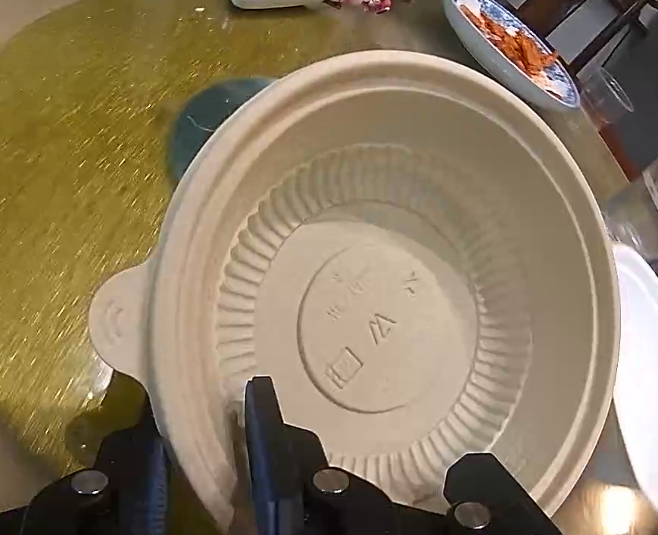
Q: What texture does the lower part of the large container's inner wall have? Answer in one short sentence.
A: It has a ring of raised vertical ridges.
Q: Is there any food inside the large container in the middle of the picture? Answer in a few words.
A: No, it's empty.
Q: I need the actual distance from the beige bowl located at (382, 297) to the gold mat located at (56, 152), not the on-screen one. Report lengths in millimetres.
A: Approx. 143 millimeters.
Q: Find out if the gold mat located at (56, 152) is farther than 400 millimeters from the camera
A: No.
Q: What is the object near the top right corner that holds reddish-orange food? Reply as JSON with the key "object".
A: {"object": "blue and white dish"}
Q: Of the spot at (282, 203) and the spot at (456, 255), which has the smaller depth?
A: The spot at (282, 203).
